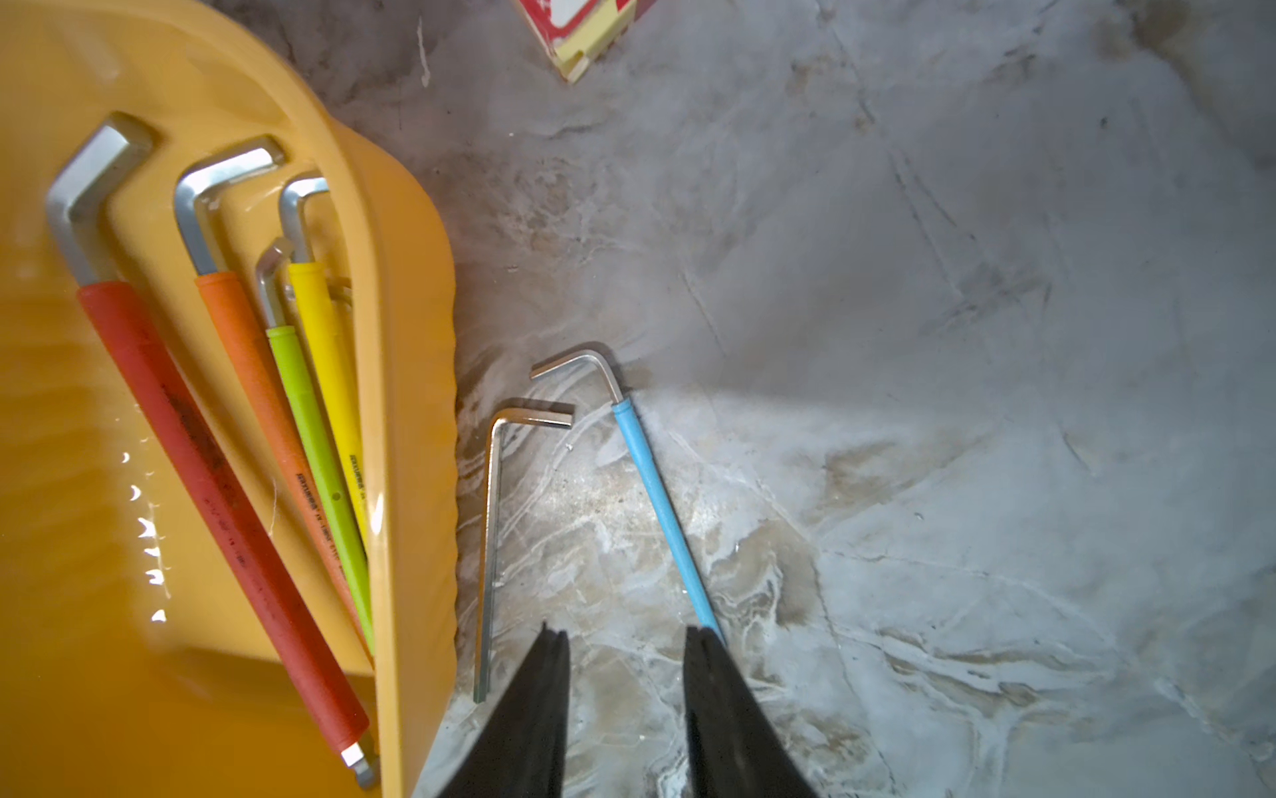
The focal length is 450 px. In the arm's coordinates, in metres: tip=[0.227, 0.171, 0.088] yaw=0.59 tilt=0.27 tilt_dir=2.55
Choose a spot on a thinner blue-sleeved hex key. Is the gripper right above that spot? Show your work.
Thinner blue-sleeved hex key: at (663, 511)
Going straight down, the gripper lands at: (653, 497)
Gap right in the image ≈ 0.004 m
Gap up in the image ≈ -0.005 m
Image right, in the arm's axes = (cos(yaw), sin(yaw)) = (cos(0.59), sin(0.59)) = (0.831, 0.556)
Image up, in the arm's axes = (-sin(yaw), cos(yaw)) = (-0.556, 0.831)
Move = gap right × image right + gap up × image up = 0.004 × (0.831, 0.556) + (-0.005) × (-0.556, 0.831) = (0.006, -0.002) m
Goal = tip + move = (0.227, 0.171) + (0.006, -0.002) = (0.233, 0.169) m
Distance to move = √(0.006² + (-0.002)²) = 0.006 m
Lined up (within 0.02 m)? 0.006 < 0.02, so yes
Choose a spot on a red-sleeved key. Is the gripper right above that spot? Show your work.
Red-sleeved key: at (221, 497)
Going straight down, the gripper lands at: (653, 497)
Gap right in the image ≈ -0.155 m
Gap up in the image ≈ 0.000 m
Image right, in the arm's axes = (cos(yaw), sin(yaw)) = (cos(0.59), sin(0.59)) = (0.831, 0.556)
Image up, in the arm's axes = (-sin(yaw), cos(yaw)) = (-0.556, 0.831)
Move = gap right × image right + gap up × image up = -0.155 × (0.831, 0.556) + 0.000 × (-0.556, 0.831) = (-0.129, -0.086) m
Goal = tip + move = (0.227, 0.171) + (-0.129, -0.086) = (0.098, 0.085) m
Distance to move = √((-0.129)² + (-0.086)²) = 0.155 m
Lined up (within 0.02 m)? 0.155 ≥ 0.02, so no
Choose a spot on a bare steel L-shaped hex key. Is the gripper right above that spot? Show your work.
Bare steel L-shaped hex key: at (490, 540)
Going straight down, the gripper lands at: (653, 497)
Gap right in the image ≈ -0.064 m
Gap up in the image ≈ -0.021 m
Image right, in the arm's axes = (cos(yaw), sin(yaw)) = (cos(0.59), sin(0.59)) = (0.831, 0.556)
Image up, in the arm's axes = (-sin(yaw), cos(yaw)) = (-0.556, 0.831)
Move = gap right × image right + gap up × image up = -0.064 × (0.831, 0.556) + (-0.021) × (-0.556, 0.831) = (-0.042, -0.053) m
Goal = tip + move = (0.227, 0.171) + (-0.042, -0.053) = (0.185, 0.118) m
Distance to move = √((-0.042)² + (-0.053)²) = 0.068 m
Lined up (within 0.02 m)? 0.068 ≥ 0.02, so no
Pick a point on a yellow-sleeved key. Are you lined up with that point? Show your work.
Yellow-sleeved key: at (331, 360)
Going straight down, the gripper lands at: (653, 497)
Gap right in the image ≈ -0.112 m
Gap up in the image ≈ 0.047 m
Image right, in the arm's axes = (cos(yaw), sin(yaw)) = (cos(0.59), sin(0.59)) = (0.831, 0.556)
Image up, in the arm's axes = (-sin(yaw), cos(yaw)) = (-0.556, 0.831)
Move = gap right × image right + gap up × image up = -0.112 × (0.831, 0.556) + 0.047 × (-0.556, 0.831) = (-0.119, -0.023) m
Goal = tip + move = (0.227, 0.171) + (-0.119, -0.023) = (0.108, 0.148) m
Distance to move = √((-0.119)² + (-0.023)²) = 0.121 m
Lined up (within 0.02 m)? 0.121 ≥ 0.02, so no
